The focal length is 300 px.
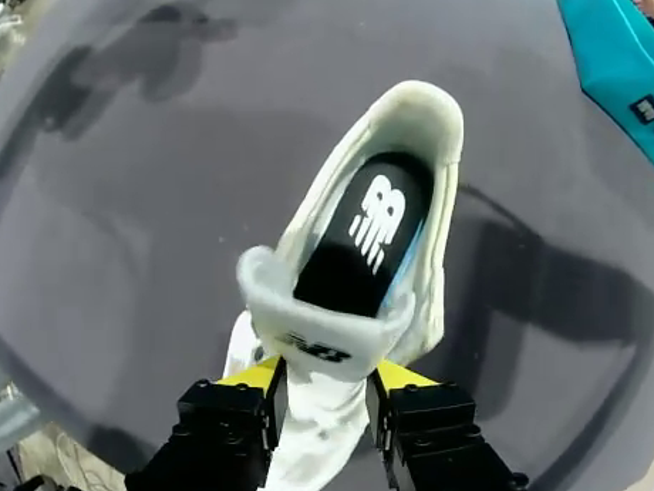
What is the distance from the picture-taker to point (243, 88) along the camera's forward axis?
241mm

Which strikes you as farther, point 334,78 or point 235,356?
point 334,78

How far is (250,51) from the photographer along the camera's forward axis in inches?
9.69

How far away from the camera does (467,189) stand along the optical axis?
0.795ft

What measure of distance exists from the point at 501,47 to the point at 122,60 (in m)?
0.46

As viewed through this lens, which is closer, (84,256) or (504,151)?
(84,256)

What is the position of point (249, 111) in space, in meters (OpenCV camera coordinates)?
(-0.068, -0.117, 0.239)

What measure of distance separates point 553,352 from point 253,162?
0.34 metres

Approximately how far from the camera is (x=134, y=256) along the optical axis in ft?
0.72

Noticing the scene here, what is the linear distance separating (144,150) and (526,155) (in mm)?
377

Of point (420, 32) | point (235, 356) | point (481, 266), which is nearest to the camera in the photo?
point (235, 356)

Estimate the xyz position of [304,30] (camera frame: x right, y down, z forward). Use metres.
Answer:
(-0.023, -0.222, 0.252)

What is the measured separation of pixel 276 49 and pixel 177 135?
129 mm

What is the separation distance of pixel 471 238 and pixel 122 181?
31.7 centimetres

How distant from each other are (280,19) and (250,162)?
0.582ft

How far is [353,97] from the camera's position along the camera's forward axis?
24.5cm

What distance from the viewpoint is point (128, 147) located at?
22.9 cm

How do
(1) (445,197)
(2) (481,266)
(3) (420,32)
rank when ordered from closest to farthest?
(1) (445,197)
(2) (481,266)
(3) (420,32)

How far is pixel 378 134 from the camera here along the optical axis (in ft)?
0.50

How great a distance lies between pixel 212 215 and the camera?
0.23m

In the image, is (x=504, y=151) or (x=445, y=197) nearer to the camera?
(x=445, y=197)

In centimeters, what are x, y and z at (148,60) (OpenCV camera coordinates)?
(-19.7, -20.5, 24.1)

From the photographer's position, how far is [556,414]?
223 millimetres
